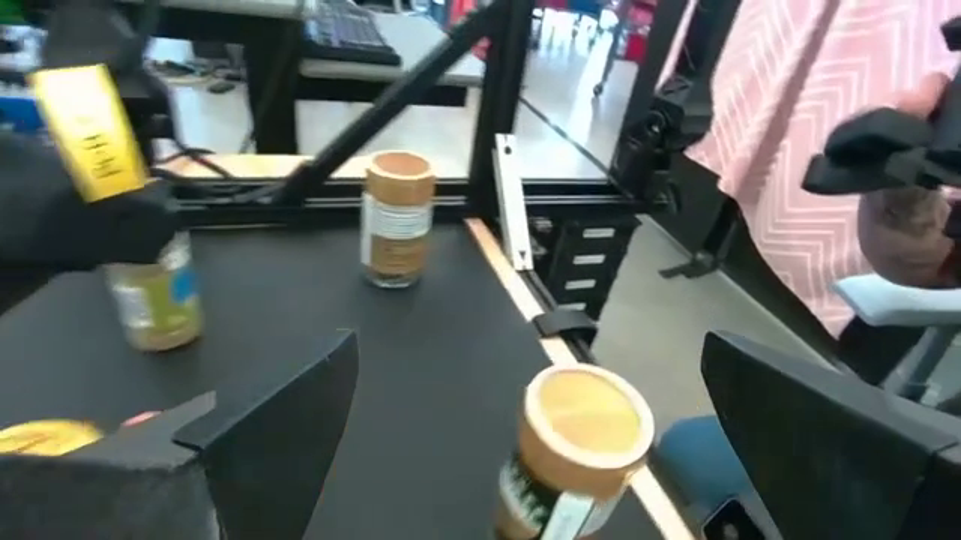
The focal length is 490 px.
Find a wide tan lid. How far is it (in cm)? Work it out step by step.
Location: (586, 407)
Endpoints: (528, 385), (649, 446)
Apparent size = √((649 - 528)² + (446 - 385)²) = 136 px
Real size ≈ 5.8 cm
Distance = focal length × real size / apparent size = 490 × 5.8 / 136 = 20.9 cm
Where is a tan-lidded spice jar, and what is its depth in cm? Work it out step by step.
Location: (586, 437)
Endpoints: (519, 442), (629, 477)
Apparent size = √((629 - 519)² + (477 - 442)²) = 115 px
Real size ≈ 4.9 cm
Distance = focal length × real size / apparent size = 490 × 4.9 / 115 = 20.9 cm
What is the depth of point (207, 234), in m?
0.467
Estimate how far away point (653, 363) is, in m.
1.612
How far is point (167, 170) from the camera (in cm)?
50.9
